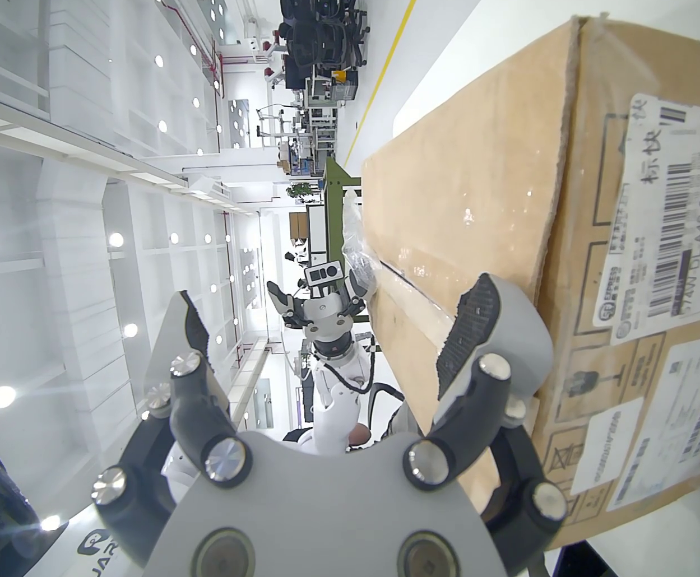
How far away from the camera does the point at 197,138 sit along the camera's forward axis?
18.171ft

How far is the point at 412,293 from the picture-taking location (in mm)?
194

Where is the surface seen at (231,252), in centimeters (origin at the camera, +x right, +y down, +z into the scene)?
(-311.8, -94.5, 672.2)

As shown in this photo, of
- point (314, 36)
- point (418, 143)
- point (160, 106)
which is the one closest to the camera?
point (418, 143)

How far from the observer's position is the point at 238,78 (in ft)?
18.870

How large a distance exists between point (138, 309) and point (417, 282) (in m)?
5.514

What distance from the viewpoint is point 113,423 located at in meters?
3.853

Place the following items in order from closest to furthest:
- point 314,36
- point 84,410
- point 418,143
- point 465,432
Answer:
point 465,432 < point 418,143 < point 314,36 < point 84,410

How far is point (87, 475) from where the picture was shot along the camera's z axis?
3.250 metres

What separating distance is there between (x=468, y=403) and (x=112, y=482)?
84 millimetres

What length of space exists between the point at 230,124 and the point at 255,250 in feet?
10.178

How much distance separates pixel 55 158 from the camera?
3105 mm

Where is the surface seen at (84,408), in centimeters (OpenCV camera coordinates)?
(-382.3, 175.1, 347.6)

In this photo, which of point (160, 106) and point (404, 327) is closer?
point (404, 327)

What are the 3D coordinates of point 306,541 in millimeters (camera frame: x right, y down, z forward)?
(-8, 46, 47)

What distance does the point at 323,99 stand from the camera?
4018mm

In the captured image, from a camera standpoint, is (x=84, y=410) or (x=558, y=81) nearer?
(x=558, y=81)

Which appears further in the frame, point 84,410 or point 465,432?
point 84,410

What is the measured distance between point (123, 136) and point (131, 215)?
127.6cm

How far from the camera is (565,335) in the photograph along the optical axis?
0.082m

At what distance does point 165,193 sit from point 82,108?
1.916m

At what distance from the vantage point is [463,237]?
0.383ft

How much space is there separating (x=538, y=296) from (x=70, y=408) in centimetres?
536.5
